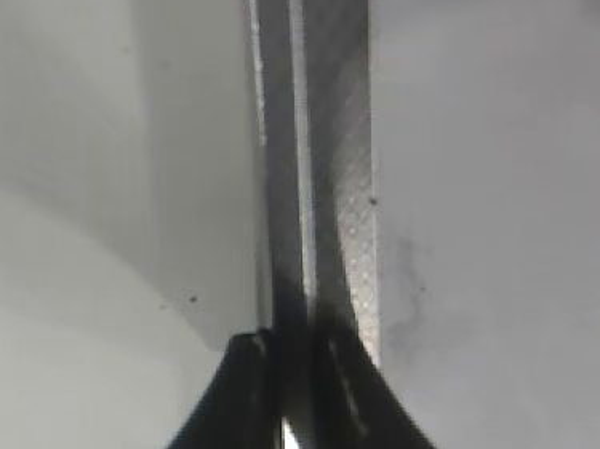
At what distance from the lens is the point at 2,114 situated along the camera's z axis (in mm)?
109

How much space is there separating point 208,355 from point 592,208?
0.213ft

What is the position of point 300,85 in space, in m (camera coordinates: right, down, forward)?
(0.000, -0.019, 0.109)

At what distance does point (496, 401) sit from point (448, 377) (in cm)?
1.0

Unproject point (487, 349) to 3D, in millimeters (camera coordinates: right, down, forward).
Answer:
(31, 20, 131)

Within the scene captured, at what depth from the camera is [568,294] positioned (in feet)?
0.428

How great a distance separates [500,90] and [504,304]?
0.036 m

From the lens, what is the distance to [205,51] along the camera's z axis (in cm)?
11.0

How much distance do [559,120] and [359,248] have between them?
0.115ft

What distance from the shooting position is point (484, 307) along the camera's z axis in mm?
129

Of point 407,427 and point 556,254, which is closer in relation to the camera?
point 407,427

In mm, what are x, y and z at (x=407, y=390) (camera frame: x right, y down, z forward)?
(18, 27, 132)

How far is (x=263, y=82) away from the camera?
0.111 m

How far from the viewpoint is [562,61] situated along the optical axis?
0.115 meters

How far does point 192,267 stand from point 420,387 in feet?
0.141

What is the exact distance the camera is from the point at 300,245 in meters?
0.116

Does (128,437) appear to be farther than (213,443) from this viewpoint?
Yes

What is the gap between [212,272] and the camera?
122mm

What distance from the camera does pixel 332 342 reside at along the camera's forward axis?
0.369 feet
